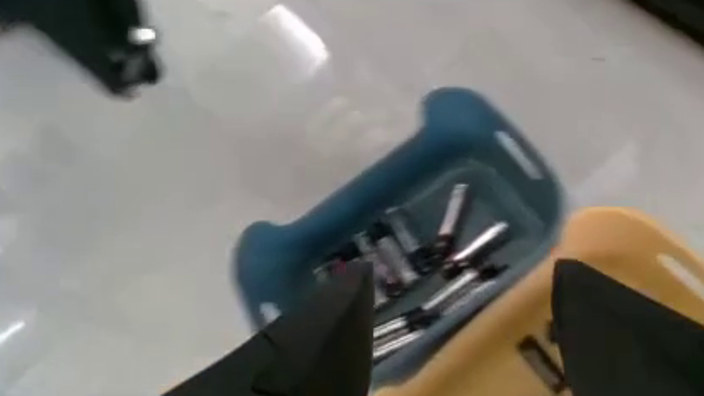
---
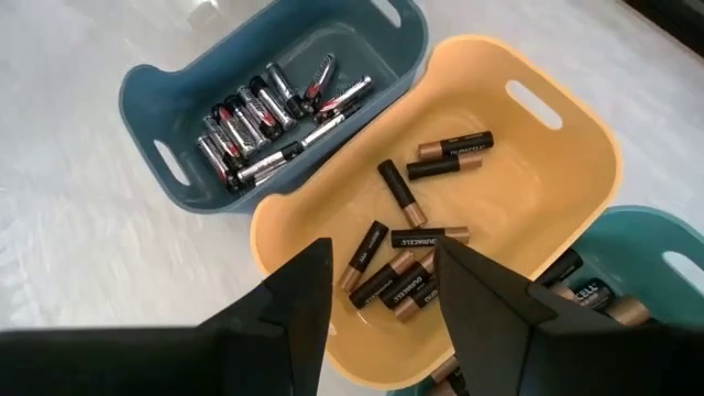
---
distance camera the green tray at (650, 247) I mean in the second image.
Around 15.8 centimetres
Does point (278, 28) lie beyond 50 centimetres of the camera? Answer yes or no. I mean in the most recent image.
No
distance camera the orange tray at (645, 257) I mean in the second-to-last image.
Around 22.7 centimetres
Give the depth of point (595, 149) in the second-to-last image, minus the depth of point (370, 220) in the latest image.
8.0 centimetres
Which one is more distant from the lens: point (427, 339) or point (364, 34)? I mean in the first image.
Point (364, 34)
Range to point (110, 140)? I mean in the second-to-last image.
Around 46.8 centimetres
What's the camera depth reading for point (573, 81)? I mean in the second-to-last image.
Around 31.6 centimetres
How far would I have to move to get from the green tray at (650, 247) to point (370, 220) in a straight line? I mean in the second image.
Around 13.4 centimetres
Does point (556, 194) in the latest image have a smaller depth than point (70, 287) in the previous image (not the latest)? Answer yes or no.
Yes
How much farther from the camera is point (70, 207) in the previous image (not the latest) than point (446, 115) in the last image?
23.5 centimetres
